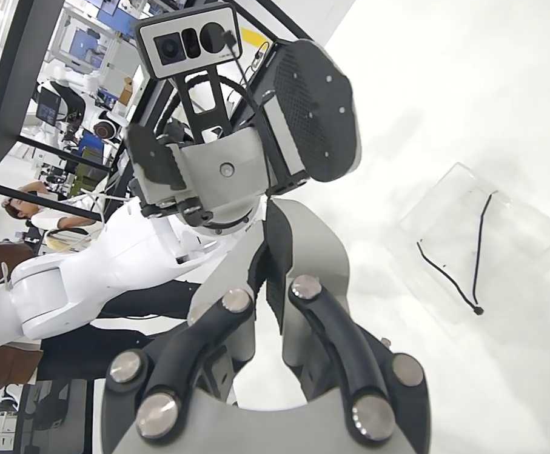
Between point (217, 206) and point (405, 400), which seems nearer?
point (405, 400)

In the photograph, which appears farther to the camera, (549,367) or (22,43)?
(22,43)

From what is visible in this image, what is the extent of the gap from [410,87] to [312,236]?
1.031 ft

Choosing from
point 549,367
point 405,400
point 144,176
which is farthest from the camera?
point 549,367

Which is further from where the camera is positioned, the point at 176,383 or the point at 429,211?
the point at 429,211

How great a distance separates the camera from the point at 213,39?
18.9 centimetres

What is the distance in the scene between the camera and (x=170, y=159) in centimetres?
14.8

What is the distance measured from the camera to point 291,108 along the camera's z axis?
5.75 inches

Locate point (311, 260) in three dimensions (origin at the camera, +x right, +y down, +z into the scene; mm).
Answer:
(11, 10, 89)

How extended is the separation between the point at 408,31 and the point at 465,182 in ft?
0.730

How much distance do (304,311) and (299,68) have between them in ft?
0.367

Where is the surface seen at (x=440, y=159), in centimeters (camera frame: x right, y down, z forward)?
(16.2, -6.4, 27.9)

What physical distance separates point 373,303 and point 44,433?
5.090 ft

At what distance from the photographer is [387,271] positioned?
0.976ft

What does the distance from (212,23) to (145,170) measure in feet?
0.400

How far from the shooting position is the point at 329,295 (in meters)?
0.078

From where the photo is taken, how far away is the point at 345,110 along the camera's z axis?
0.125 m

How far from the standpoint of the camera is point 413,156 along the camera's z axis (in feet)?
0.993

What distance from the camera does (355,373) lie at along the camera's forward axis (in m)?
0.064

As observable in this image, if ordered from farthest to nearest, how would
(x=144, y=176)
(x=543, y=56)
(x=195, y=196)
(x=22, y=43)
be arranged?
(x=22, y=43) → (x=543, y=56) → (x=195, y=196) → (x=144, y=176)

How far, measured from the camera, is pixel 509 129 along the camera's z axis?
0.236 m

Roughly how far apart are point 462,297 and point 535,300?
0.050m

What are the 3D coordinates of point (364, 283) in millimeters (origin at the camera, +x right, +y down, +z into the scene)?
(94, 62, 315)
